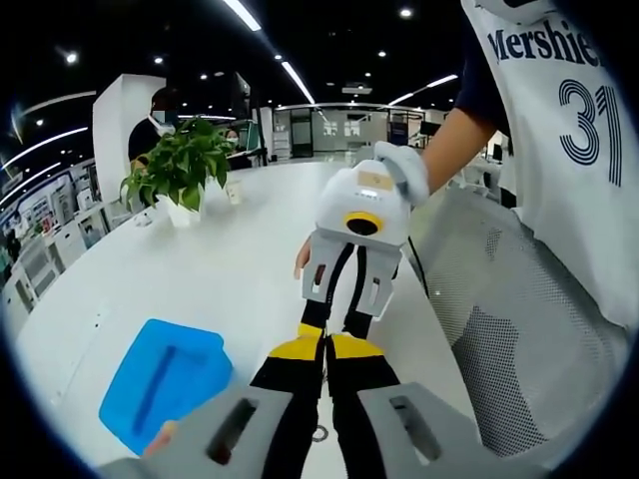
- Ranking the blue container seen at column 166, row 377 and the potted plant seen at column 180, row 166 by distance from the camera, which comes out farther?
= potted plant
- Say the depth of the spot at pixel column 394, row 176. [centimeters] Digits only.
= 14.3
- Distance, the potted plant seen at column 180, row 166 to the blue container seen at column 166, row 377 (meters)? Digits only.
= 0.469
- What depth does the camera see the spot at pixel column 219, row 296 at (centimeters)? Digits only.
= 30.7
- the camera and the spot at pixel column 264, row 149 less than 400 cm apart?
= Yes.
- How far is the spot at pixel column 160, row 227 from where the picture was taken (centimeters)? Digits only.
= 60.1
